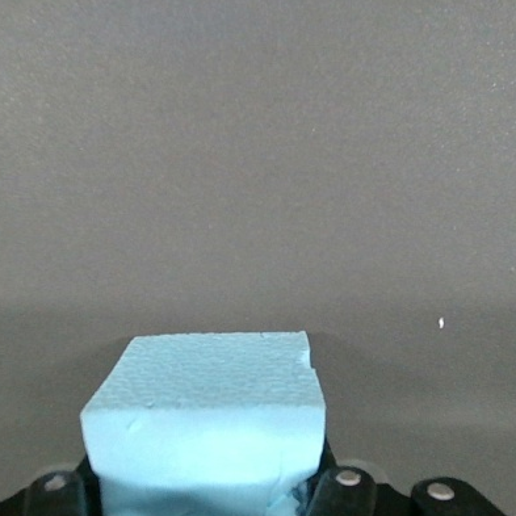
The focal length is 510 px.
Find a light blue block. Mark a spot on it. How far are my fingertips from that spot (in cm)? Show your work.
Where the fingertips would meet: pixel (217, 458), depth ≈ 16.4 cm
Light blue block: pixel (202, 427), depth ≈ 11.7 cm
Forward = object depth - fingertip depth = 11.7 - 16.4 = -4.7 cm
Right of the fingertips ≈ 0.0 cm
Down from the fingertips ≈ -2.5 cm
Distance = √(forward² + right² + down²) = √((-4.7)² + 0.0² + (-2.5)²) = 5.3 cm
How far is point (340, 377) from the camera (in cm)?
17.9
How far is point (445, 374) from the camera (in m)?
0.180
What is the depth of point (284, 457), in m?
0.118
